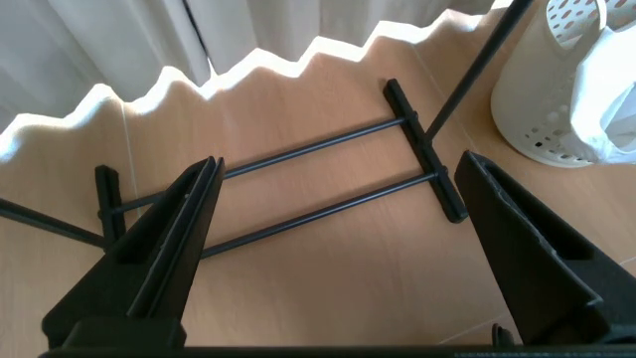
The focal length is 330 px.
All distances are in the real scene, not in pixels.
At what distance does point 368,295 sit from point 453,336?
0.19m

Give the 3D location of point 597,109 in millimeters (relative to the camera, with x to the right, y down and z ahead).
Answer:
(456, -111, 515)

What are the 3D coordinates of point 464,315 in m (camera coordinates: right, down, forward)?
(0.315, 0.288, 0.675)

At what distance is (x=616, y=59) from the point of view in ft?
1.60

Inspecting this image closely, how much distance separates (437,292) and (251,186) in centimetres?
48.1

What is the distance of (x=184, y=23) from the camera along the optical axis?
0.66 metres

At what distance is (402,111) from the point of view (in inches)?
32.79

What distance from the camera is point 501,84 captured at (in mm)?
798

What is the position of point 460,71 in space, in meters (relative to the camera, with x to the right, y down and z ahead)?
(0.415, -0.306, 0.915)

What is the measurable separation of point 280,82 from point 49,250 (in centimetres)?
68.2

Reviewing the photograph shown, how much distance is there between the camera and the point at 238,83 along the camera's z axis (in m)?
0.89

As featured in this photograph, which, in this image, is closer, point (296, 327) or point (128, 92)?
point (296, 327)

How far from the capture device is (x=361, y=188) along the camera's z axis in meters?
0.78

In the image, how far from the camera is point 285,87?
2.922 feet

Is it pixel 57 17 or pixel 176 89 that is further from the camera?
pixel 176 89

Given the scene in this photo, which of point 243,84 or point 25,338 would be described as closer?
point 25,338

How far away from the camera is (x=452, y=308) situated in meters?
0.68

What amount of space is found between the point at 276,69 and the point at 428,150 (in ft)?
1.54

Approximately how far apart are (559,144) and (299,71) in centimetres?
66.0

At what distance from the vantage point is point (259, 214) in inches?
29.70

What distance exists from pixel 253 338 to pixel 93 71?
2.194 feet
